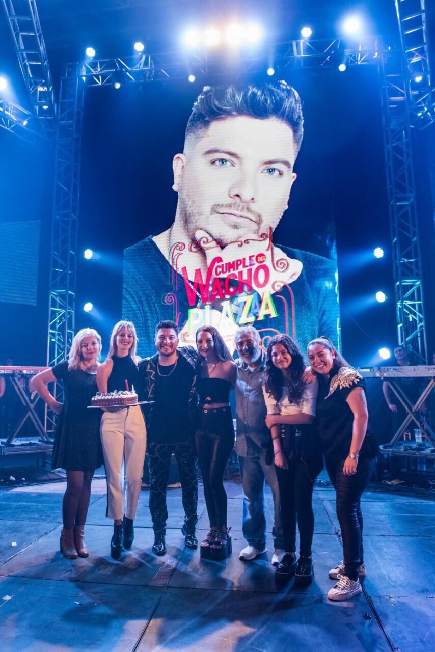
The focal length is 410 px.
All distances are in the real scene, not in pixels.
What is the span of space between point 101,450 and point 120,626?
1161mm

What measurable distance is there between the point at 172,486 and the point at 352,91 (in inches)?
278

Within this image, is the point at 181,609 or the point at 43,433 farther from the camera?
the point at 43,433

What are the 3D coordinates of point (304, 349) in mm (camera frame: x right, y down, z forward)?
(1357, 370, 6402)

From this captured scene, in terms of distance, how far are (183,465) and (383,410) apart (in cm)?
420

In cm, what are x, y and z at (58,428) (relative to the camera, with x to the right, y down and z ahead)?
(-112, 72, 290)

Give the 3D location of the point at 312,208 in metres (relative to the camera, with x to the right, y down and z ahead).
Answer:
(1.62, -2.01, 6.97)

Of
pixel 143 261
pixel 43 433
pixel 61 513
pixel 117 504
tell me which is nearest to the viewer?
pixel 117 504

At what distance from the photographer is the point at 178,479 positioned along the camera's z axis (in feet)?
16.8

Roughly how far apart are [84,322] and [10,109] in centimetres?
401

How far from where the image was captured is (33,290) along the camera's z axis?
26.1ft

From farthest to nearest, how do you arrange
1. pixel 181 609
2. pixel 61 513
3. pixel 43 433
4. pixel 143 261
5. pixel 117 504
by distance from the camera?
pixel 143 261, pixel 43 433, pixel 61 513, pixel 117 504, pixel 181 609

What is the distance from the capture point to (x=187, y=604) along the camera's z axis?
2139 mm

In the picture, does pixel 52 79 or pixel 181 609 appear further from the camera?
pixel 52 79

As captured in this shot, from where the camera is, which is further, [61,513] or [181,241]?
[181,241]

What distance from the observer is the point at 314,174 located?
703 cm

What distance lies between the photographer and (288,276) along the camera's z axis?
675 cm

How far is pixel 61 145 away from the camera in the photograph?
7809 mm

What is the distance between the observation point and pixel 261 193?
21.9 feet

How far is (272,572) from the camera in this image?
251 cm

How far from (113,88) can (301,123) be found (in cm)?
368

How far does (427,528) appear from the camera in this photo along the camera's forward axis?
11.0 ft

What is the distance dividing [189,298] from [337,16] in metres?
5.71
